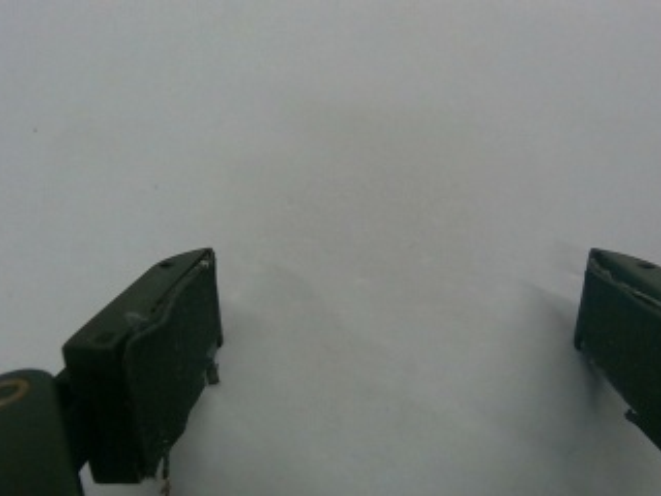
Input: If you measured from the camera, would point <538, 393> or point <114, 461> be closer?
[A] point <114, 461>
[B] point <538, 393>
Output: [A] point <114, 461>
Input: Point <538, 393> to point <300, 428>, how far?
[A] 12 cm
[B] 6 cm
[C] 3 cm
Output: [B] 6 cm
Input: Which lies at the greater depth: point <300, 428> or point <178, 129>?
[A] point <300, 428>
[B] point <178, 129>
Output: [B] point <178, 129>
